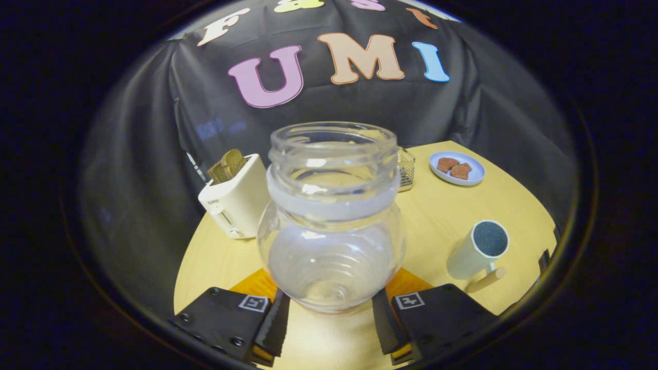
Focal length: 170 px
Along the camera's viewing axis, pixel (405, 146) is 74.8 cm out.
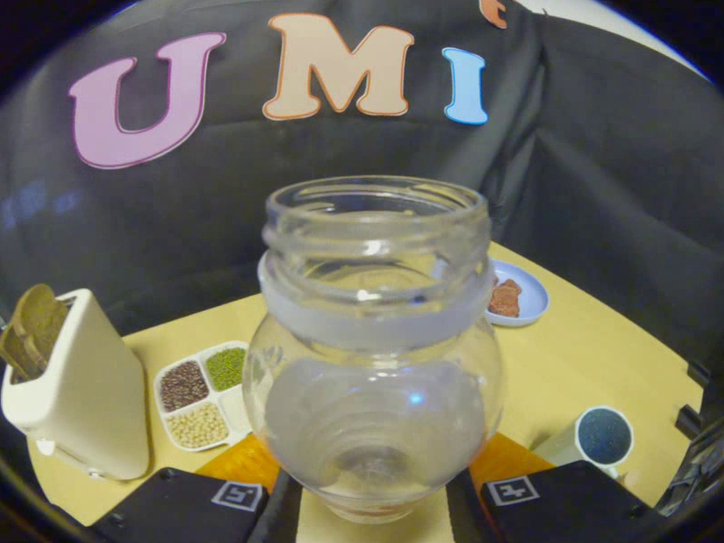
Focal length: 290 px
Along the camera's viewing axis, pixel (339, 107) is 52.0 cm out.
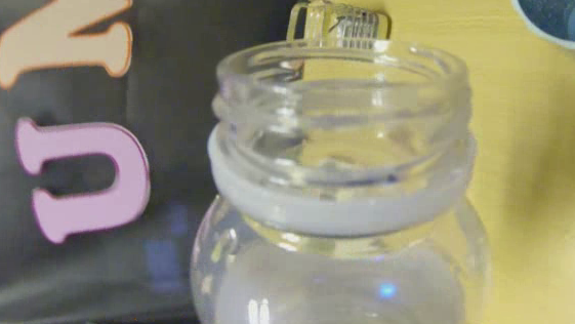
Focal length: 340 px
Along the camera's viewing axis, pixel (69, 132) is 59.2 cm out.
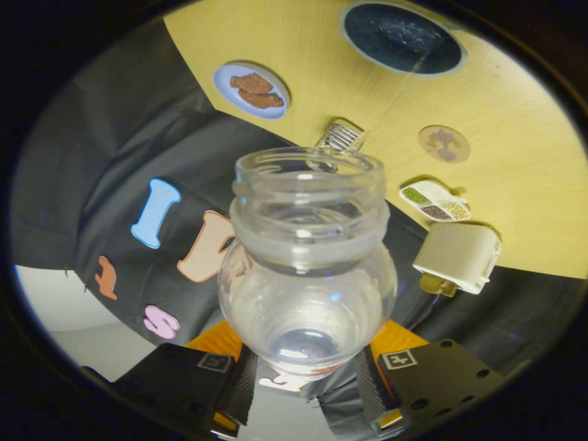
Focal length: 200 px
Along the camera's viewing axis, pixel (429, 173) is 33.9 cm out.
